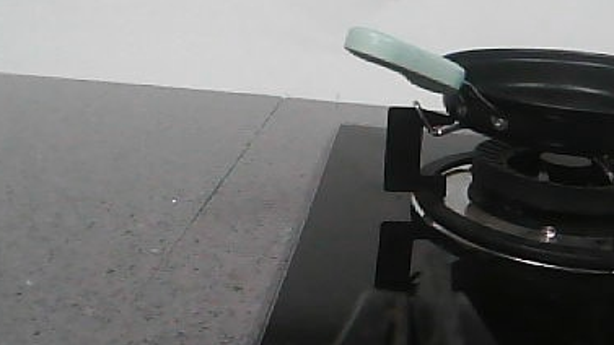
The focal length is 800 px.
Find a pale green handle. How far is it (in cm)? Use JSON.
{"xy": [422, 67], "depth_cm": 34.2}
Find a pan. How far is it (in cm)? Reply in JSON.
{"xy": [552, 88], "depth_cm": 51.1}
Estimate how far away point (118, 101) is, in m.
0.66
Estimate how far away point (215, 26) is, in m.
0.70
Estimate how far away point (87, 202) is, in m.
0.44
